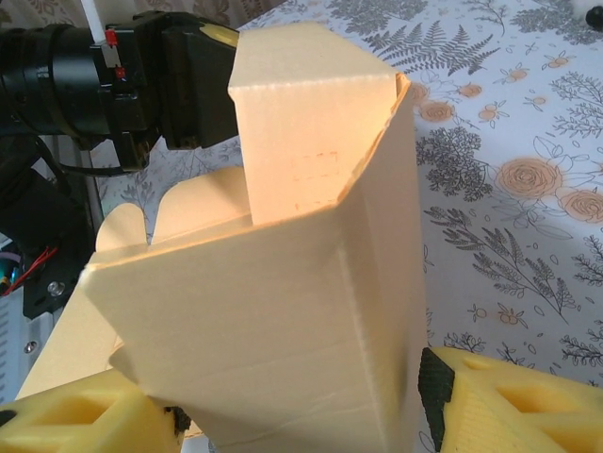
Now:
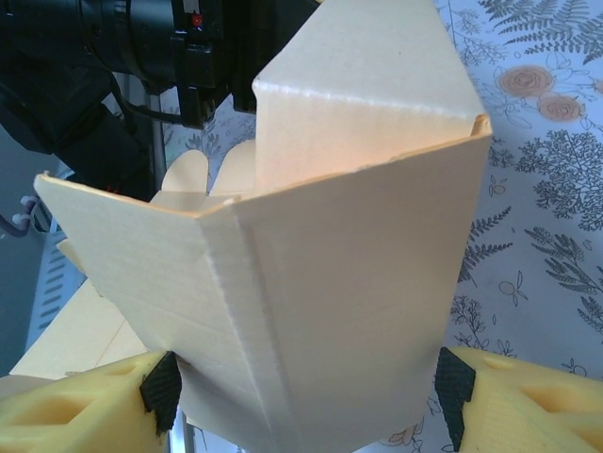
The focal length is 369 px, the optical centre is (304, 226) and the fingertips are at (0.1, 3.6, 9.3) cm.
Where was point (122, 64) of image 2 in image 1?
[51, 126]
